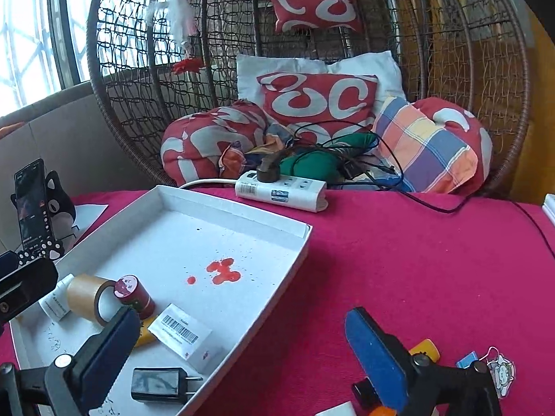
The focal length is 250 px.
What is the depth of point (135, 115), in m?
0.484
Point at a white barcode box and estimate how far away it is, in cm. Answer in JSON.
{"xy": [188, 338], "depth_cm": 17.2}
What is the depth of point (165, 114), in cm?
56.4
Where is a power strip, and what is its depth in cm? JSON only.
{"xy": [292, 192], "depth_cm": 31.5}
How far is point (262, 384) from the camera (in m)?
0.167
